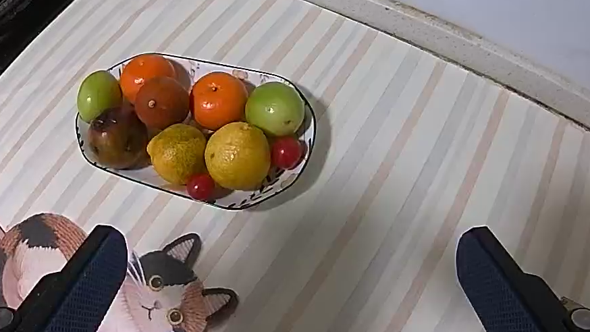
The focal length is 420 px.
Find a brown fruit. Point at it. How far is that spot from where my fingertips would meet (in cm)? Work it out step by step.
Where the fingertips would meet: at (292, 228), depth: about 12.9 cm
Brown fruit: at (159, 100), depth: about 38.7 cm
Ahead = object depth - fingertip depth = 38.7 - 12.9 = 25.8 cm
Right of the fingertips: about -12.5 cm
Down from the fingertips: about -4.9 cm
Distance = sqrt(ahead^2 + right^2 + down^2) = sqrt(25.8^2 + (-12.5)^2 + (-4.9)^2) = 29.1 cm
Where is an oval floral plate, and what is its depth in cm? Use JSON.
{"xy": [268, 191], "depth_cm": 38.8}
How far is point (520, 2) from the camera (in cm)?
37.0
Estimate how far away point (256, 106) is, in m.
0.399
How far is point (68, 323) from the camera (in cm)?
7.6
